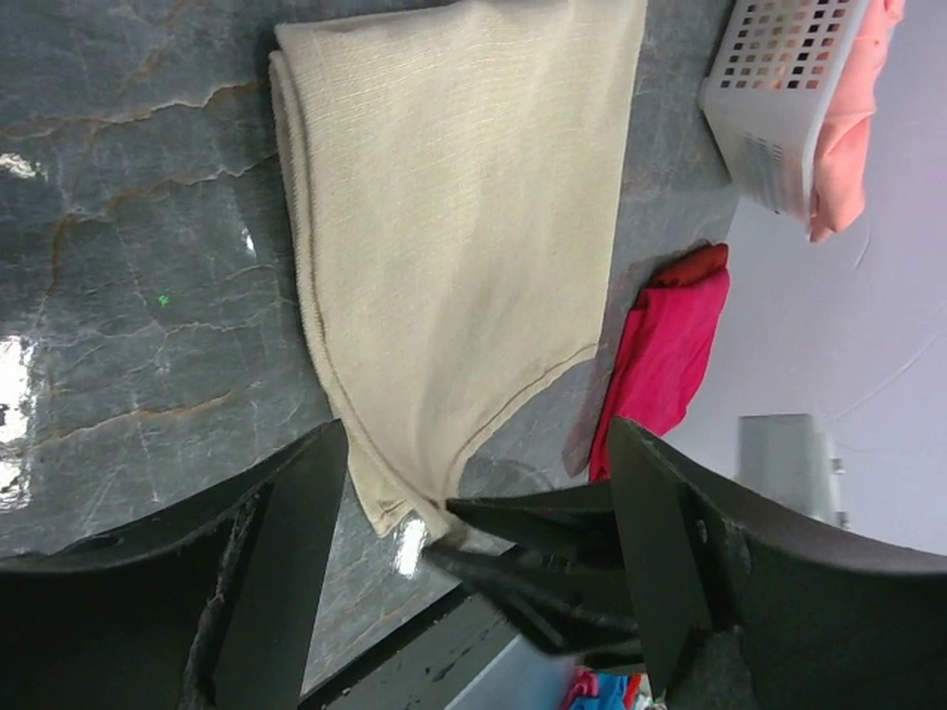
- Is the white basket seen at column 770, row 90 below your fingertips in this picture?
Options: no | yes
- no
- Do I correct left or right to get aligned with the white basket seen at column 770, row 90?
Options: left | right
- right
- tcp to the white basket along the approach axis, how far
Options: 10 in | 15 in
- 15 in
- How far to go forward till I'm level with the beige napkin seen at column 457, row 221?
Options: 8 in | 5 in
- 5 in
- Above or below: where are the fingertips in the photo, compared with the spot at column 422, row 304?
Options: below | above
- below
